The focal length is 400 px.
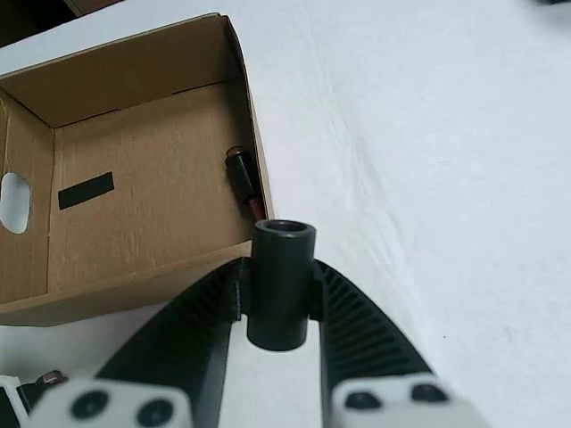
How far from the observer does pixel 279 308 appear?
13.0cm

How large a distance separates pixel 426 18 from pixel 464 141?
0.377ft

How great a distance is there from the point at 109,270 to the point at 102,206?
5.5 cm

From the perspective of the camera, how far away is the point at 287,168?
30.1 centimetres

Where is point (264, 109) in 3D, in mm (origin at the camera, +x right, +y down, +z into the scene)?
(-23, -84, 323)

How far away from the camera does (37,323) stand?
0.270 metres

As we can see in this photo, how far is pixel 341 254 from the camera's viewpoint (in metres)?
0.272

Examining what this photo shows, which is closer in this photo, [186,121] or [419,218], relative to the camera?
[419,218]

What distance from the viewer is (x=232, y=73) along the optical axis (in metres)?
0.331

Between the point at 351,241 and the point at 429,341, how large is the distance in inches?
3.07

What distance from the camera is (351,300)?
116 millimetres

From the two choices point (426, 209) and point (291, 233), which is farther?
point (426, 209)

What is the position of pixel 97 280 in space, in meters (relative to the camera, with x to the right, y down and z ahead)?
(-0.142, 0.048, 0.294)

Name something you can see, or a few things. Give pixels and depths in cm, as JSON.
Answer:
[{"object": "black tubular sleeve", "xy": [284, 254], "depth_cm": 12.6}]

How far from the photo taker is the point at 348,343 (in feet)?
0.313

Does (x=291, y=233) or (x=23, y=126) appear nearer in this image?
(x=291, y=233)

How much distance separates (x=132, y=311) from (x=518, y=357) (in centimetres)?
24.9

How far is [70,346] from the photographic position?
284 millimetres
